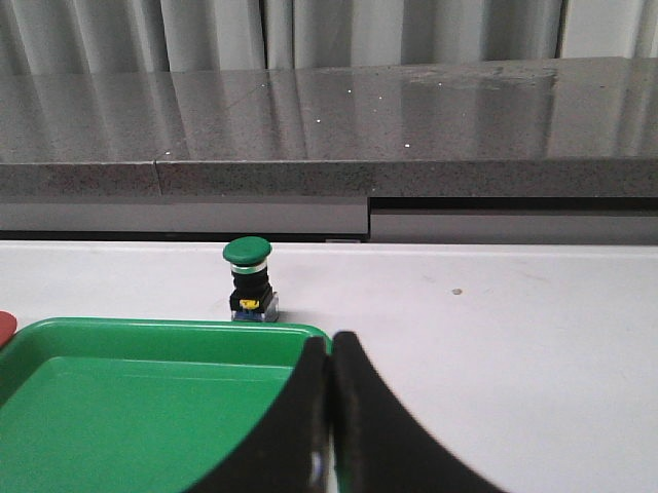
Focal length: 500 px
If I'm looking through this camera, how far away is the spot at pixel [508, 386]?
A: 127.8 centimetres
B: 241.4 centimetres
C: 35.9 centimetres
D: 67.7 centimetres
C: 35.9 centimetres
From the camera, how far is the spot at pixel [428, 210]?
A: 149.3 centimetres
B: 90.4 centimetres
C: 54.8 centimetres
C: 54.8 centimetres
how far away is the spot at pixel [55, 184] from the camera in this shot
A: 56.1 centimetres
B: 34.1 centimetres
A: 56.1 centimetres
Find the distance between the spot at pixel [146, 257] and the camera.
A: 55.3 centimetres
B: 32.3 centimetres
A: 55.3 centimetres
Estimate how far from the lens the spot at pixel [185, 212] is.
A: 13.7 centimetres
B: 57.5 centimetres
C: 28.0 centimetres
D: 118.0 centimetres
B: 57.5 centimetres
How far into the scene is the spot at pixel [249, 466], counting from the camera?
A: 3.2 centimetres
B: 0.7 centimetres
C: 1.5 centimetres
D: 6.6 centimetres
D: 6.6 centimetres
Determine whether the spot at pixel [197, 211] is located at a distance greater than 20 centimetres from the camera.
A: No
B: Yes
B: Yes
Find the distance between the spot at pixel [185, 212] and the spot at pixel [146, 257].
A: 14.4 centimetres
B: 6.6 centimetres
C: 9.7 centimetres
B: 6.6 centimetres
